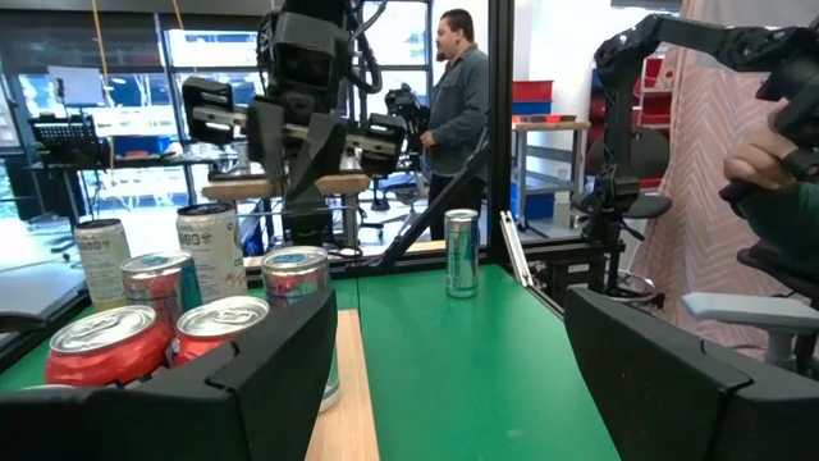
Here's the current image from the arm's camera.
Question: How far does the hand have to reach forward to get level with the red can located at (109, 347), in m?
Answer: About 0.102 meters, forward only.

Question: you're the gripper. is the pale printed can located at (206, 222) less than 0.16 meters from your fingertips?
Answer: no

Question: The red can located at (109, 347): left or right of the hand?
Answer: Looks like left.

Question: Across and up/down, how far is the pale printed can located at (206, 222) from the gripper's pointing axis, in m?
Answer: It's 0.215 meters left and 0.072 meters down.

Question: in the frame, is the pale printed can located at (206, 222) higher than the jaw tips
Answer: Yes.

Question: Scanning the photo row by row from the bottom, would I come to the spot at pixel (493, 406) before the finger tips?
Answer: Yes.

